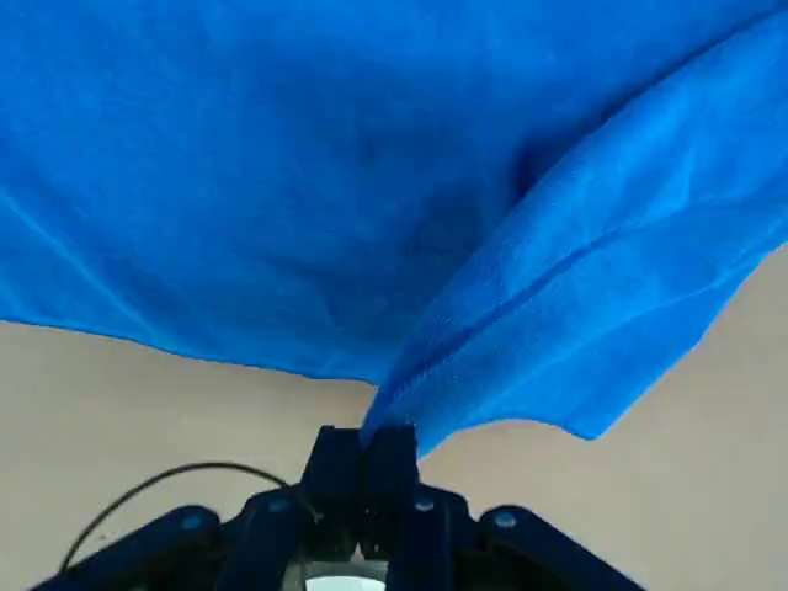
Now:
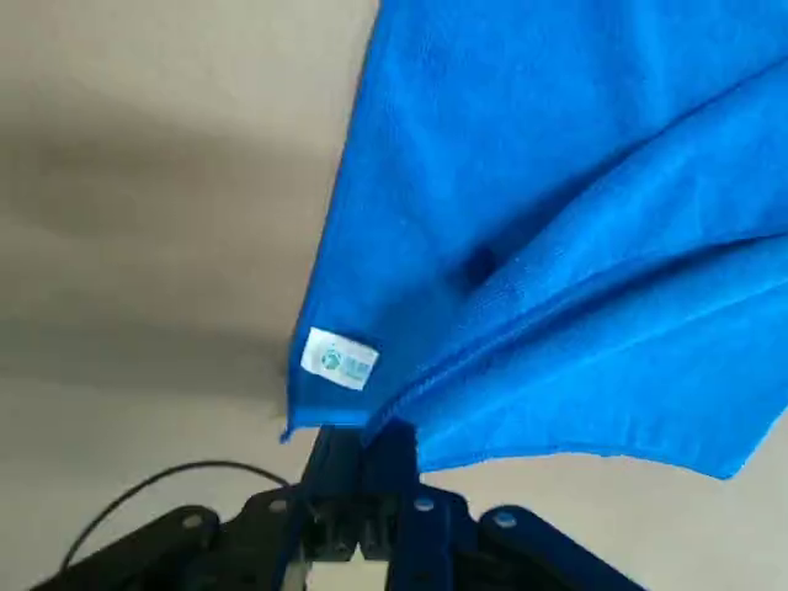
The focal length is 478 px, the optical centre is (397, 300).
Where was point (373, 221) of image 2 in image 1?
out of view
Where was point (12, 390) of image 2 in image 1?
out of view
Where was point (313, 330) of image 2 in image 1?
out of view
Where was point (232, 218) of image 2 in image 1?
out of view
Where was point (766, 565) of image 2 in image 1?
[613, 521]
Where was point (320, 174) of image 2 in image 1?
out of view
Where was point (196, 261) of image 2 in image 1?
out of view
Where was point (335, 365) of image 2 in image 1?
out of view
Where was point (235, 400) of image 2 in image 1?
out of view
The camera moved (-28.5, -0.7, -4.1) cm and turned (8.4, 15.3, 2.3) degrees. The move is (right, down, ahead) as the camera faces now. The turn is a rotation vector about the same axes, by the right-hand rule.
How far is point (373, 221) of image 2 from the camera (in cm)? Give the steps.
Match in image 1: out of view, so can't triangulate
Depth by eye ≈ 20.8 cm
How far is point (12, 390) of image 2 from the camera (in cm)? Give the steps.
Match in image 1: out of view, so can't triangulate
Depth by eye ≈ 19.7 cm
